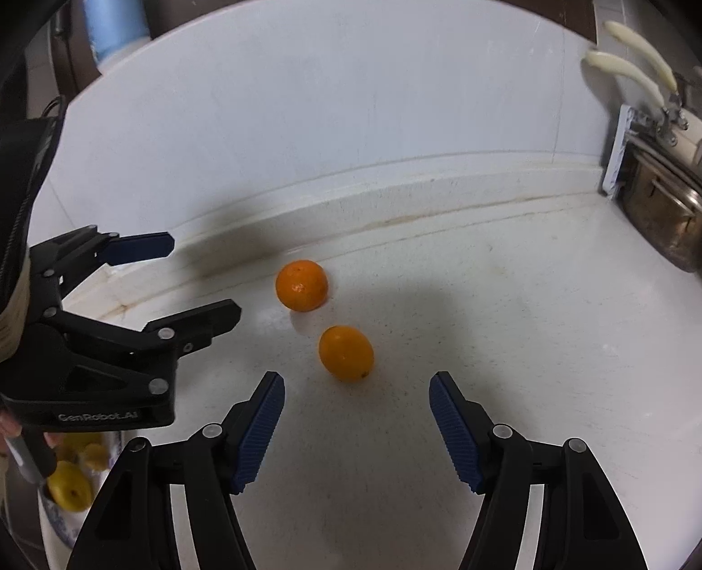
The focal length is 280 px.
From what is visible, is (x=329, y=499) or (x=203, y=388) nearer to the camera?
(x=329, y=499)

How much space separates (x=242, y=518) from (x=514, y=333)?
0.728 ft

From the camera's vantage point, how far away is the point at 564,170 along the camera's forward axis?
0.27 m

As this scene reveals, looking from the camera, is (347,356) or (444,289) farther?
(444,289)

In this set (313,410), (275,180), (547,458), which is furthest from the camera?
(275,180)

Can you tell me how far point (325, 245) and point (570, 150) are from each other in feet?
1.18

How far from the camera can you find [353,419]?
15.5 centimetres

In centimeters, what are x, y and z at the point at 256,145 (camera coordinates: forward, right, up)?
(21.1, -8.2, 12.2)

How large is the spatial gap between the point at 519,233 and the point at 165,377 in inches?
12.19

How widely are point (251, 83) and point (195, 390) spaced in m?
0.25

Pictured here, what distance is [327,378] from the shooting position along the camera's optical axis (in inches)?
6.97

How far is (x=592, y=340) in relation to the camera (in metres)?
0.16

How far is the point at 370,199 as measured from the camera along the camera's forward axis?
0.26m

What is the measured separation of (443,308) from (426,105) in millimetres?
185

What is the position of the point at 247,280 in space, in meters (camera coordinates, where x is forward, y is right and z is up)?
(0.258, -0.101, 0.006)

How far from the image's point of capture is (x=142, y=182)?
7.74 inches

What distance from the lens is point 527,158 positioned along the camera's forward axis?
264mm

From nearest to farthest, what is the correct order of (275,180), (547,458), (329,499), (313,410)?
(547,458), (329,499), (313,410), (275,180)

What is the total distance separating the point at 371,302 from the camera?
217mm

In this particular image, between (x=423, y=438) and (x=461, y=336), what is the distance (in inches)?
3.01

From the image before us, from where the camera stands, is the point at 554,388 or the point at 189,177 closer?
the point at 554,388

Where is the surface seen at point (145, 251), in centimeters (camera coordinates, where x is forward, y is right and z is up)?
(15.3, -14.1, 2.5)

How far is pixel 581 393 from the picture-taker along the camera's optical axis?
0.433 feet
